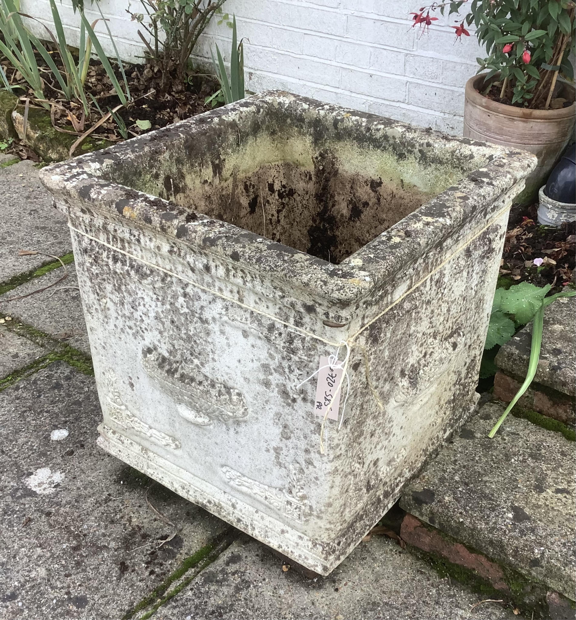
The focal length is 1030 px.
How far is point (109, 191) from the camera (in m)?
1.42
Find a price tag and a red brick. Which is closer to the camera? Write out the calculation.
Price tag: pixel (328, 389), depth ≈ 133.7 cm
Red brick: pixel (451, 550), depth ≈ 158.2 cm
Compare the depths: 133.7 < 158.2
Closer: price tag
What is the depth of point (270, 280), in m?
1.31
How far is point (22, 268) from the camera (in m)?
2.32
